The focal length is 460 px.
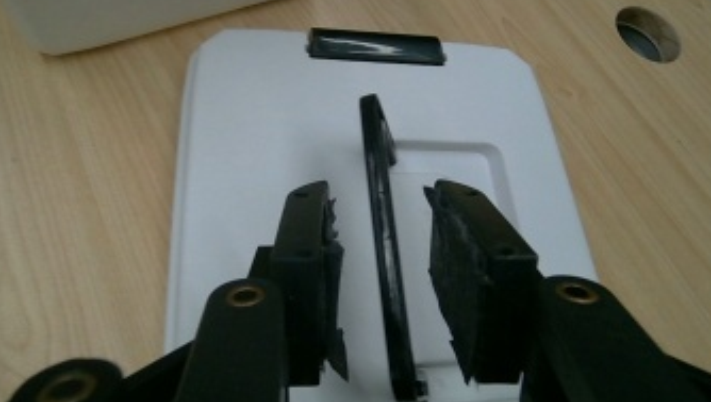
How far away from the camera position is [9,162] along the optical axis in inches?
7.67

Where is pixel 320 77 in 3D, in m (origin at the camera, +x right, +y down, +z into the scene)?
(-0.016, -0.058, 0.214)

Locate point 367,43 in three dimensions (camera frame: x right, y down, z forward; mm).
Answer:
(6, -78, 226)

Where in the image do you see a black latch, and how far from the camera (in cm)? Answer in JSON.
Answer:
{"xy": [375, 47], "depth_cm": 22.6}

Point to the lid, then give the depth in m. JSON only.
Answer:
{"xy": [254, 113], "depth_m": 0.200}

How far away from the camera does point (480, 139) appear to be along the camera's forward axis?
0.731 ft

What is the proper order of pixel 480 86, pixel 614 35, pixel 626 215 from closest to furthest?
pixel 480 86, pixel 626 215, pixel 614 35

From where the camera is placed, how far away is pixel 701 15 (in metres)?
0.34

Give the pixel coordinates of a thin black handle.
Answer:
(375,145)

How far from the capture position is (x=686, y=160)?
0.28 metres

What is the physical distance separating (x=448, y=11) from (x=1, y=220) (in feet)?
0.85

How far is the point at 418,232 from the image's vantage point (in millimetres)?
201

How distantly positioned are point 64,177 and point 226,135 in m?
0.07

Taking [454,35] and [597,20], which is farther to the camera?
[597,20]

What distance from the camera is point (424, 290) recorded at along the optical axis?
190 millimetres

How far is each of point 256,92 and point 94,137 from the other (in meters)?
0.08

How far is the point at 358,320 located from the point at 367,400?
28 millimetres

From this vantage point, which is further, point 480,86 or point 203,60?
point 480,86

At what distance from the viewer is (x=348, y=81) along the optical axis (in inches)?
8.50

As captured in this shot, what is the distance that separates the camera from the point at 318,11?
0.26 meters
